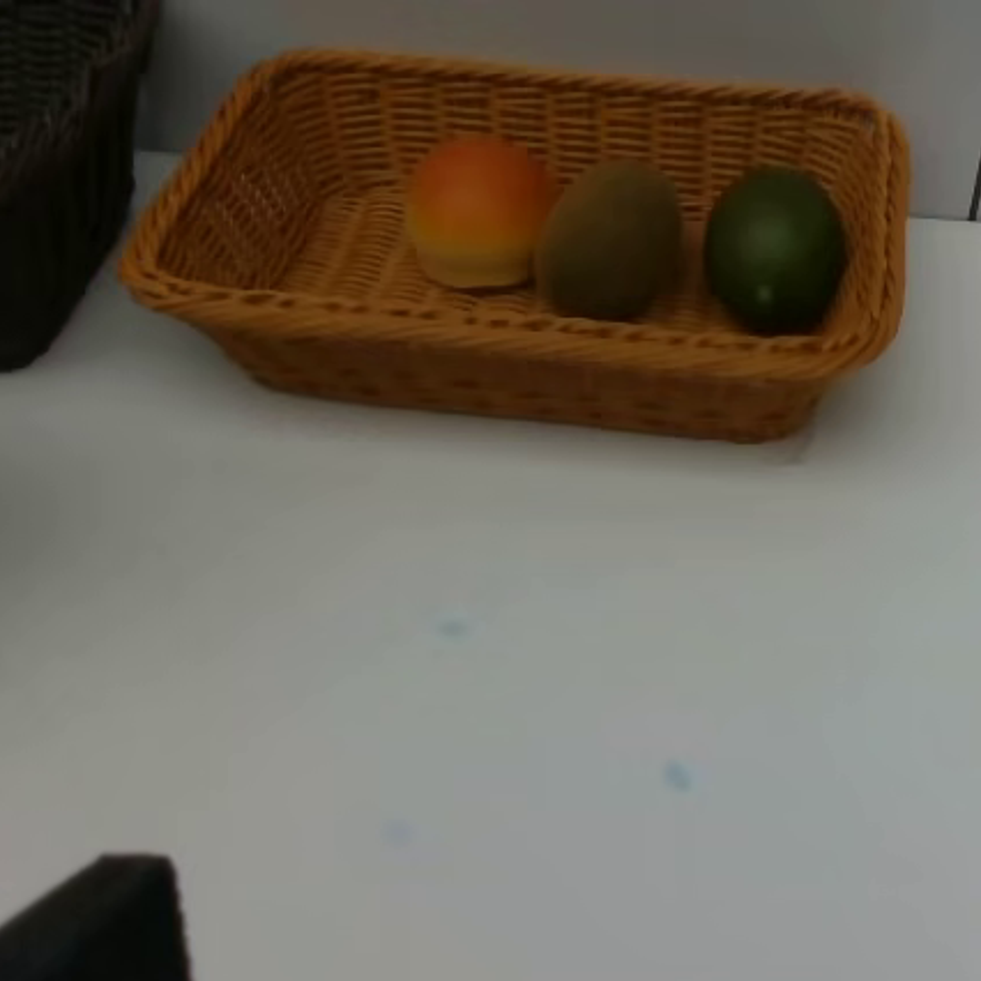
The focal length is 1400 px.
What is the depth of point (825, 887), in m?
0.44
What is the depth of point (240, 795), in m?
0.45
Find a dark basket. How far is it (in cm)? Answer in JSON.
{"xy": [21, 208], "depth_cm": 54.6}
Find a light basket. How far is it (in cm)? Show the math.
Position in the image: (512, 381)
Edges: (140, 213), (902, 275)
Size in pixels = √((902 - 140)² + (275 - 213)²) = 765 px
True size ≈ 29.8 cm
Depth = focal length × true size / size in pixels = 1400 × 29.8 / 765 = 54.5 cm
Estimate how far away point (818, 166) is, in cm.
65.9
